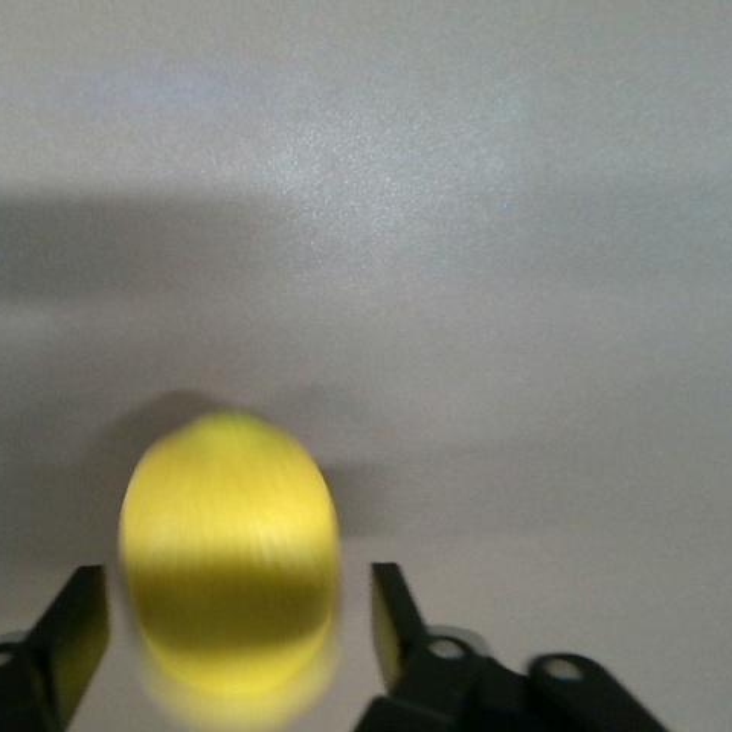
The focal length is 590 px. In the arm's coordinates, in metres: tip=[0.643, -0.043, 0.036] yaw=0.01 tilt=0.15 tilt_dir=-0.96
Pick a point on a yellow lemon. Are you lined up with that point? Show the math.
Yellow lemon: pixel (229, 532)
Spot straight below the gripper: (239, 583)
Error right in the picture ≈ -0.003 m
Error up in the picture ≈ 0.018 m
Picture right, in the arm's axes = (cos(yaw), sin(yaw)) = (cos(0.01), sin(0.01)) = (1.000, 0.010)
Picture up, in the arm's axes = (-sin(yaw), cos(yaw)) = (-0.010, 1.000)
Move = error right · picture right + error up · picture up = -0.003 · (1.000, 0.010) + 0.018 · (-0.010, 1.000) = (-0.003, 0.018) m
Goal = tip + move = (0.643, -0.043) + (-0.003, 0.018) = (0.640, -0.025) m
Length of the move = √((-0.003)² + 0.018²) = 0.018 m
Lined up (within 0.02 m)? 0.018 < 0.02, so yes
